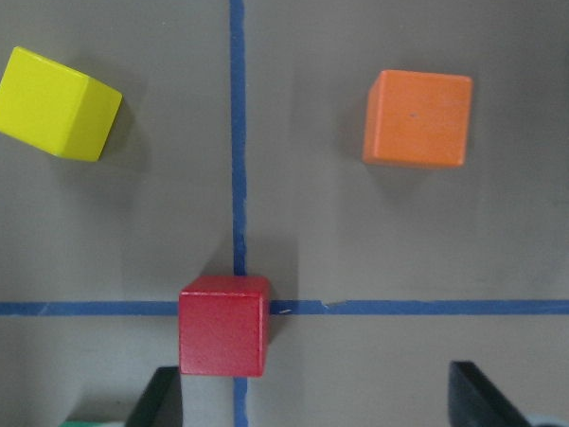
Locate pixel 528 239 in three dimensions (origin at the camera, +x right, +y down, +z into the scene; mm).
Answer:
(160, 17, 289)

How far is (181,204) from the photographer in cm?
29.8

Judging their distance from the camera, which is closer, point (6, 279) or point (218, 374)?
point (218, 374)

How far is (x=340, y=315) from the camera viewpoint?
0.30m

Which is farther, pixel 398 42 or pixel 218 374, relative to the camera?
pixel 398 42

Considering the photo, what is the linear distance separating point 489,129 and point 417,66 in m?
0.06

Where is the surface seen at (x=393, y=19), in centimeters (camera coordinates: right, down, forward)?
(7.1, -12.6, 28.7)

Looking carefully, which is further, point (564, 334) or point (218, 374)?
point (564, 334)

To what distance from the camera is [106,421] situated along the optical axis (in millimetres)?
306

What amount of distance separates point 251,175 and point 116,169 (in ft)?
0.30

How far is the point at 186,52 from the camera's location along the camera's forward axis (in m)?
0.29

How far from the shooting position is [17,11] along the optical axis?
11.67 inches

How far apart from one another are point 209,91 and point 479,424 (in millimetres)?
245

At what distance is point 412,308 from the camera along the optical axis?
294 mm

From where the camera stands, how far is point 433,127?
9.49 inches

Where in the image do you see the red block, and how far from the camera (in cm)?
[222,325], 24.9 cm

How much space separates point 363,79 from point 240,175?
0.10 m

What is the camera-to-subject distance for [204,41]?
0.959 feet
